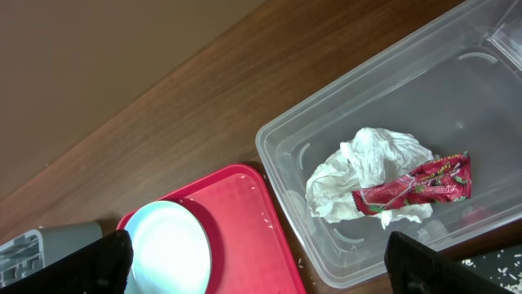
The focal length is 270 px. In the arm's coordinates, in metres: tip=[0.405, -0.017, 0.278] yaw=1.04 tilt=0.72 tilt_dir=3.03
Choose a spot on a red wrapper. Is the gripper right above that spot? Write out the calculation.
Red wrapper: at (437, 183)
Where the gripper would land: (329, 215)
Offset right in the picture ~ 0.121 m
Offset up in the picture ~ 0.036 m
Picture right, in the arm's axes = (cos(yaw), sin(yaw)) = (cos(1.04), sin(1.04)) = (0.506, 0.862)
Picture up, in the arm's axes = (-sin(yaw), cos(yaw)) = (-0.862, 0.506)
Move = offset right * picture right + offset up * picture up = 0.121 * (0.506, 0.862) + 0.036 * (-0.862, 0.506) = (0.030, 0.123) m
Goal = tip + move = (0.405, -0.017) + (0.030, 0.123) = (0.435, 0.106) m
Length of the move = sqrt(0.030**2 + 0.123**2) = 0.127 m
Lined up (within 0.02 m)? 0.127 >= 0.02, so no
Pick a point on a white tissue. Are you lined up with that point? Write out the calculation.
White tissue: at (383, 153)
Where the gripper would land: (329, 215)
Offset right in the picture ~ 0.069 m
Offset up in the picture ~ 0.073 m
Picture right, in the arm's axes = (cos(yaw), sin(yaw)) = (cos(1.04), sin(1.04)) = (0.506, 0.862)
Picture up, in the arm's axes = (-sin(yaw), cos(yaw)) = (-0.862, 0.506)
Move = offset right * picture right + offset up * picture up = 0.069 * (0.506, 0.862) + 0.073 * (-0.862, 0.506) = (-0.028, 0.096) m
Goal = tip + move = (0.405, -0.017) + (-0.028, 0.096) = (0.377, 0.079) m
Length of the move = sqrt((-0.028)**2 + 0.096**2) = 0.100 m
Lined up (within 0.02 m)? 0.100 >= 0.02, so no
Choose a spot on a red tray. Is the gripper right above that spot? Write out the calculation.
Red tray: at (225, 198)
Where the gripper would land: (329, 215)
Offset right in the picture ~ -0.159 m
Offset up in the picture ~ 0.022 m
Picture right, in the arm's axes = (cos(yaw), sin(yaw)) = (cos(1.04), sin(1.04)) = (0.506, 0.862)
Picture up, in the arm's axes = (-sin(yaw), cos(yaw)) = (-0.862, 0.506)
Move = offset right * picture right + offset up * picture up = -0.159 * (0.506, 0.862) + 0.022 * (-0.862, 0.506) = (-0.099, -0.126) m
Goal = tip + move = (0.405, -0.017) + (-0.099, -0.126) = (0.306, -0.143) m
Length of the move = sqrt((-0.099)**2 + (-0.126)**2) = 0.160 m
Lined up (within 0.02 m)? 0.160 >= 0.02, so no
